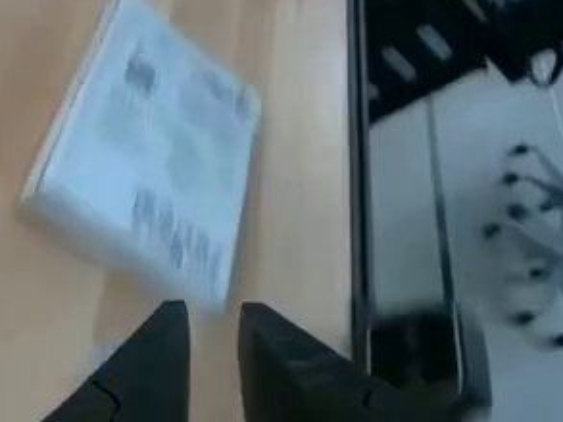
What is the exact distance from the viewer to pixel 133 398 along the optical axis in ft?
0.222

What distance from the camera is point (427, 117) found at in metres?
2.873

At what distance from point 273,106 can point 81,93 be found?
0.143 metres

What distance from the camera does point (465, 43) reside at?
26.34 inches

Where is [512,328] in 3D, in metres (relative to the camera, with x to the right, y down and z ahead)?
(0.876, 0.462, 2.625)

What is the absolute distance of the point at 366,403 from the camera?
7.1cm

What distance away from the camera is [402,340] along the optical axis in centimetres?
29.4

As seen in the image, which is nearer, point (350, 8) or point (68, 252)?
point (68, 252)

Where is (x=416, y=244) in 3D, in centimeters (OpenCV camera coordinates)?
(46.3, 12.1, 234.8)

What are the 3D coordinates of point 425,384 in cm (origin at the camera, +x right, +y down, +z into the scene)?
(5.9, 7.4, 27.8)

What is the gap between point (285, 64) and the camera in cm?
37.3

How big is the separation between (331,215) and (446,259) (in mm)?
2216

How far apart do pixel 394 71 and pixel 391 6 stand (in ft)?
0.262

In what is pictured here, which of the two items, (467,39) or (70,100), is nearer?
(70,100)

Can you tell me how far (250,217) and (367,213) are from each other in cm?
10.4

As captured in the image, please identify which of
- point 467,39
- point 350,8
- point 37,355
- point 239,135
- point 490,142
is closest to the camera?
point 37,355

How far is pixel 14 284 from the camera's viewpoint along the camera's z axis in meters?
0.187

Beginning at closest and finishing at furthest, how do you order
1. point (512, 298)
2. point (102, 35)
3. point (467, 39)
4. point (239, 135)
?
point (102, 35) < point (239, 135) < point (467, 39) < point (512, 298)

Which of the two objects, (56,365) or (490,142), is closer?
(56,365)

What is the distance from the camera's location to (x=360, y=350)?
12.03 inches

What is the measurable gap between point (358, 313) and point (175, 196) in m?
0.130

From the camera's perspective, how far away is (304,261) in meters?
0.312

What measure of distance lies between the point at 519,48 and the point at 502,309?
6.935 feet
